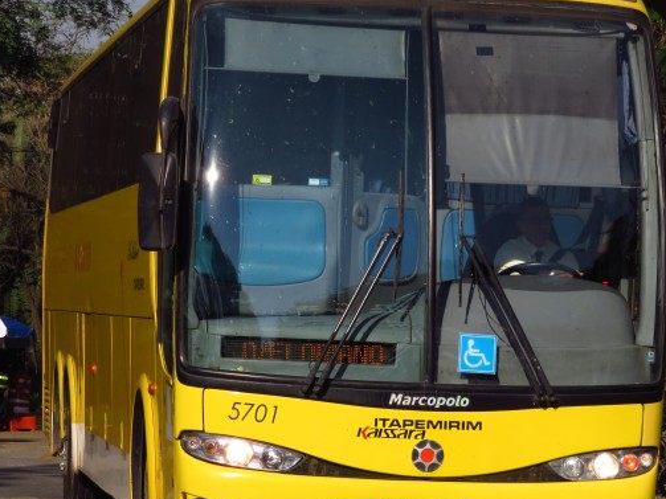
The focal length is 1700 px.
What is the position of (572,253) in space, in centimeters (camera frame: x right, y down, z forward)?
(127, 2, 901)

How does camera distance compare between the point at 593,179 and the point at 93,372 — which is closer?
the point at 593,179

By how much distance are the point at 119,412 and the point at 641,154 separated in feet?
13.1

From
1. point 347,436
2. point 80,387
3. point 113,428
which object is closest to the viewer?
point 347,436

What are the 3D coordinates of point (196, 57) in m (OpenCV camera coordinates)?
(-0.73, -1.02, 9.04)

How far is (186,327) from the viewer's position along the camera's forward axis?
8.73 m

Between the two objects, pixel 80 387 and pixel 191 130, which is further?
pixel 80 387

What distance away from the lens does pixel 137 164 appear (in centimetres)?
1073

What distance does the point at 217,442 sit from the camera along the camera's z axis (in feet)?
27.9

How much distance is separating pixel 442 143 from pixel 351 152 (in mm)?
480

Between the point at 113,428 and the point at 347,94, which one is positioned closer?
the point at 347,94

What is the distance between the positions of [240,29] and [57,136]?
7855 mm

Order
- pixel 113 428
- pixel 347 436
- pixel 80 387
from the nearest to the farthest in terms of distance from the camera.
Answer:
pixel 347 436
pixel 113 428
pixel 80 387

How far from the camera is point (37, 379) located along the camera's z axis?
49304 mm

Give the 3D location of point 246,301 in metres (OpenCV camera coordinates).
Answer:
(-0.44, 0.26, 8.70)

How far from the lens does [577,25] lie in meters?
9.32

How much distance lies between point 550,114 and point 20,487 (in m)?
10.5

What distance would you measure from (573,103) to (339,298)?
5.64ft

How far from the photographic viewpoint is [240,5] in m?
9.15

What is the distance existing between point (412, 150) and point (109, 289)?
356cm

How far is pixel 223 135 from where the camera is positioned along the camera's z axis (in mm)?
8937

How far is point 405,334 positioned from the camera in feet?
28.4

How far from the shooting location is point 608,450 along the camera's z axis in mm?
8729
